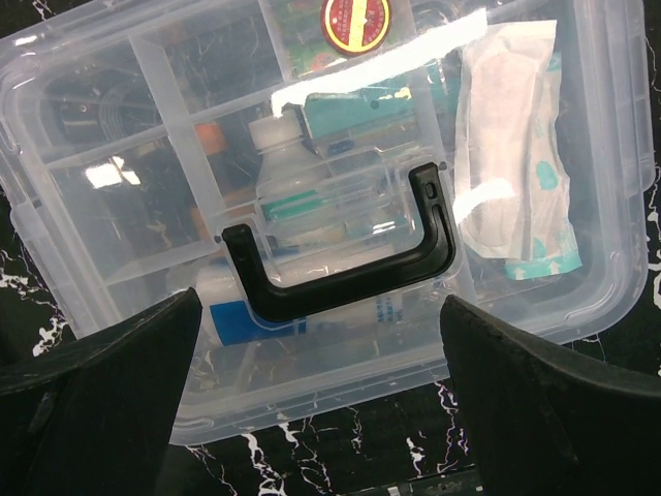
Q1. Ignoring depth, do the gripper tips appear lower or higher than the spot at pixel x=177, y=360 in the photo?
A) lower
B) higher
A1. B

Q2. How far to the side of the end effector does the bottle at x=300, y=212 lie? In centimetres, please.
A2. left: 0.7 cm

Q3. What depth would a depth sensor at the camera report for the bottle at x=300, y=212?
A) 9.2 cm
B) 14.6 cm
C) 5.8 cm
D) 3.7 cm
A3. B

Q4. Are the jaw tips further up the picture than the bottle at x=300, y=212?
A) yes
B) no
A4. B

